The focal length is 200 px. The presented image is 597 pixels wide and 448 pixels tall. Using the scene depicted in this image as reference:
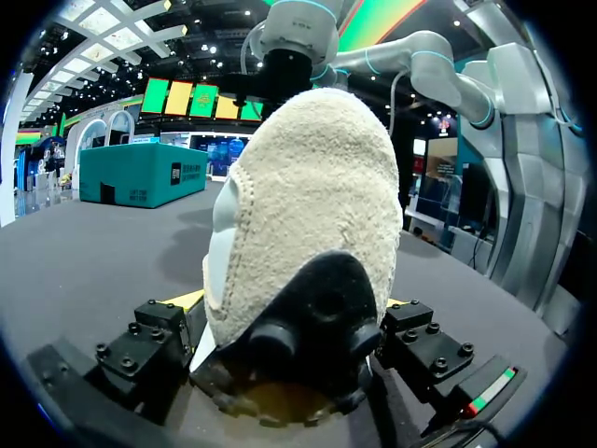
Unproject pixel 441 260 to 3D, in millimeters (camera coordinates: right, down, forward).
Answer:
(266, 68, 269)

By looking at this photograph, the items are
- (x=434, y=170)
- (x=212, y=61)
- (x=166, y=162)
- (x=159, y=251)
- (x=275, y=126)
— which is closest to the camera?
(x=275, y=126)

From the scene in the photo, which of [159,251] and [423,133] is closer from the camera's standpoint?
[159,251]

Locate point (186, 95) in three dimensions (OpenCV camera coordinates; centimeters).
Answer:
(-319.7, -386.6, 449.5)

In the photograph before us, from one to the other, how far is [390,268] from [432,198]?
5330 mm

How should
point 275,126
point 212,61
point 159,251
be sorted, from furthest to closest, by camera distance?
point 212,61
point 159,251
point 275,126

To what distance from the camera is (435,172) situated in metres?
3.954

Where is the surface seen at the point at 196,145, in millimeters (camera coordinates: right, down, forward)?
(-2945, -2403, 5341)

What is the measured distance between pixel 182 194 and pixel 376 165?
54.5 cm

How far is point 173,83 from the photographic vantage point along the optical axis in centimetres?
418.2

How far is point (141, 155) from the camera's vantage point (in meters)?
0.309

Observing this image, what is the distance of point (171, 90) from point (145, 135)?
1644mm

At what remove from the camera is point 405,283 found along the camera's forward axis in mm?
190

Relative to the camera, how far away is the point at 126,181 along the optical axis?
31.7 cm

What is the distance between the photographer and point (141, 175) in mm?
321

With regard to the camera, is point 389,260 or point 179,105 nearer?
point 389,260

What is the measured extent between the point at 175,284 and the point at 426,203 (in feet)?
18.074

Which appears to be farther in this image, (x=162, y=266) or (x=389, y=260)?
(x=162, y=266)

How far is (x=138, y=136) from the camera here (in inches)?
175.85

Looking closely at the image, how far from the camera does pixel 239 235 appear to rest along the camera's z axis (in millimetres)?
57

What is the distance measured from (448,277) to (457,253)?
991 millimetres

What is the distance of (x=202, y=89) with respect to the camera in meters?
4.623

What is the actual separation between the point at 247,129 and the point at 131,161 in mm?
6261
